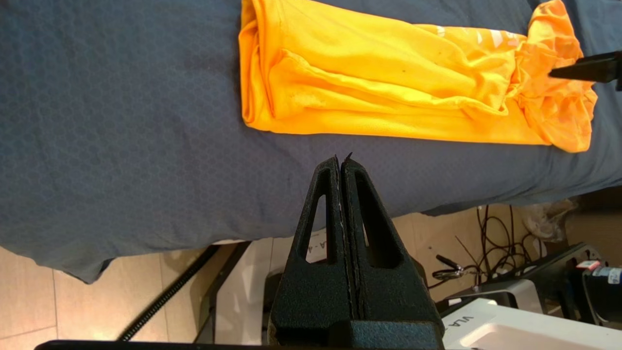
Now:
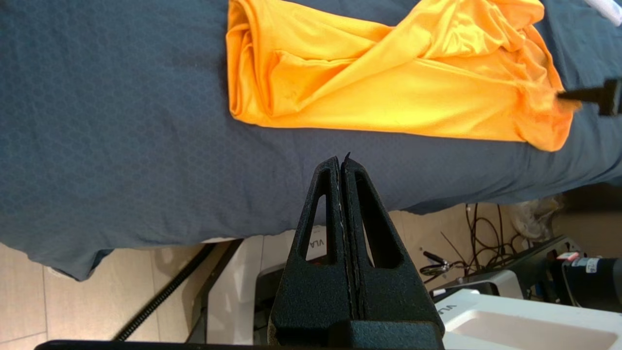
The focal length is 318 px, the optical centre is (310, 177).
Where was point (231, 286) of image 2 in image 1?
[240, 286]
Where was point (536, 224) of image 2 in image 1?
[549, 223]
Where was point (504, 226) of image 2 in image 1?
[515, 225]
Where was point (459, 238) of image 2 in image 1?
[469, 238]
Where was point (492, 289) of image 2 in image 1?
[509, 300]
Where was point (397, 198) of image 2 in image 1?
[414, 204]
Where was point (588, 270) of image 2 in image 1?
[610, 281]
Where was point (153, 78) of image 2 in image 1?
[164, 82]
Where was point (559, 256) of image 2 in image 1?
[578, 265]
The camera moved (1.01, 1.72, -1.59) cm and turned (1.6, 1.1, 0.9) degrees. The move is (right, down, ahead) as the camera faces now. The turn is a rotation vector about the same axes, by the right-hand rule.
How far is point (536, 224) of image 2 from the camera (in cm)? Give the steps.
Same point in image 1: (549, 223)
Lens distortion: small
Without the rotation = (549, 223) rotated by (-1.6, -1.1, -0.9) degrees = (541, 228)
Shift in x = 541 - 536 = 5 px, too small to triangulate
Depth by eye ≈ 136.2 cm
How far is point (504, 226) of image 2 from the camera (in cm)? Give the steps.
Same point in image 1: (515, 225)
Lens distortion: small
Without the rotation = (515, 225) rotated by (-1.6, -1.1, -0.9) degrees = (508, 230)
Shift in x = 508 - 504 = 4 px, too small to triangulate
Depth by eye ≈ 137.0 cm
